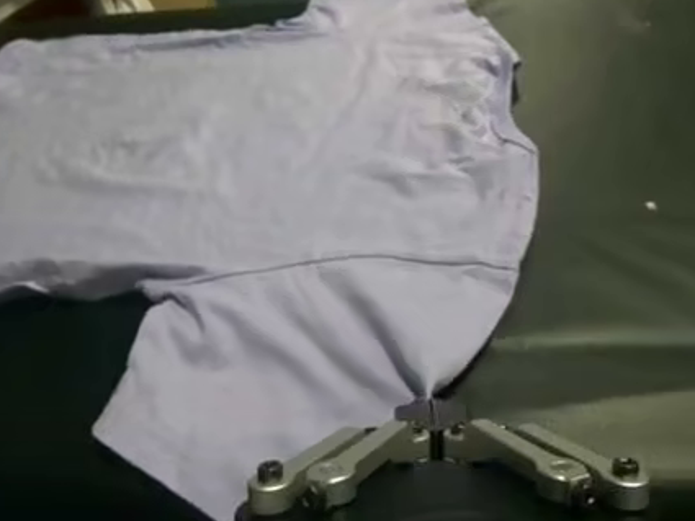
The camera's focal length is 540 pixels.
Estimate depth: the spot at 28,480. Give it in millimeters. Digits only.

261

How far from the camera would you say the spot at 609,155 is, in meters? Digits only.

0.368

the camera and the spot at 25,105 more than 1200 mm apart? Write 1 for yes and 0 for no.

0

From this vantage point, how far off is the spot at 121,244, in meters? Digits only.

0.361

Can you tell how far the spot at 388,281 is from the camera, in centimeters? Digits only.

30.4

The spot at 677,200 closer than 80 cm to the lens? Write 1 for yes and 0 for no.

1

